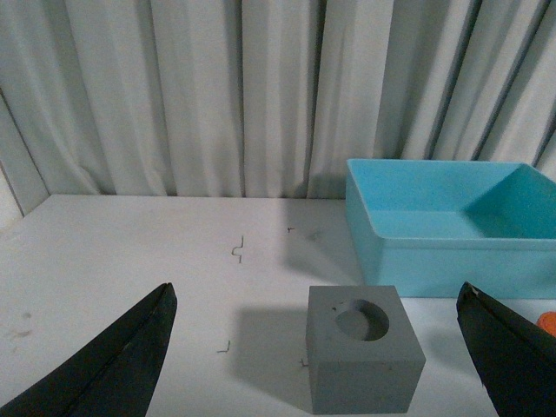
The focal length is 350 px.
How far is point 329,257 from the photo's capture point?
526 mm

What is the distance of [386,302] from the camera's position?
0.335 m

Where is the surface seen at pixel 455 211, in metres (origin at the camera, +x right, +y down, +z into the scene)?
(0.329, -0.004, 0.638)

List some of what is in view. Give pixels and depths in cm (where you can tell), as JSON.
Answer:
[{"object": "blue box", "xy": [452, 235]}, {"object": "round-recess cube", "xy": [363, 347], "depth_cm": 29.2}]

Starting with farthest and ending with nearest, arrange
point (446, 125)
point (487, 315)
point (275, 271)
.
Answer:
point (446, 125), point (275, 271), point (487, 315)

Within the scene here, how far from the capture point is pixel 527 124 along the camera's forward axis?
59.2 cm

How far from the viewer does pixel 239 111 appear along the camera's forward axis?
58.2 centimetres

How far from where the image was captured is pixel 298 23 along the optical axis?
0.500m

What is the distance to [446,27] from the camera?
501 millimetres

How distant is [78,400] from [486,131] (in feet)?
2.333

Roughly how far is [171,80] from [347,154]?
1.042 ft

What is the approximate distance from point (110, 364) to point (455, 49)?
62.5cm

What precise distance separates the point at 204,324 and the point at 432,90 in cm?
49.5

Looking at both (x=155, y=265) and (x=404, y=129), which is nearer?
(x=155, y=265)

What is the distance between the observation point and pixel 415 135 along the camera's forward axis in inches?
23.70

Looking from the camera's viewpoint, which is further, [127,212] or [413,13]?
[127,212]

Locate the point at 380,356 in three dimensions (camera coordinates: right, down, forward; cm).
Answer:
(8.5, 11.8, 28.5)

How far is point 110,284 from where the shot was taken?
18.59 inches
